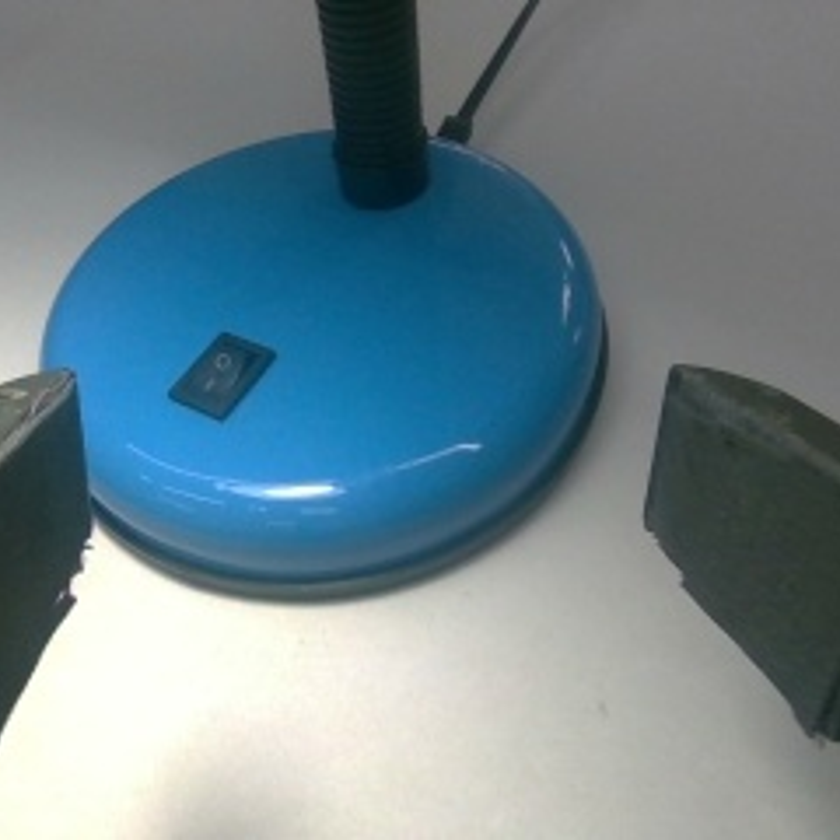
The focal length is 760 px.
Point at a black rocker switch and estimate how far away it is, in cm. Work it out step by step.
Pixel: (222, 372)
Opposite edges: (190, 408), (254, 343)
Size in the image = √((254 − 190)² + (408 − 343)²) = 91 px
Real size ≈ 2.1 cm
Depth = focal length × real size / size in the image = 760 × 2.1 / 91 = 17.5 cm
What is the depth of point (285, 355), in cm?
16.9
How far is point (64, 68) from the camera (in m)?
0.323
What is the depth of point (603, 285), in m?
0.203
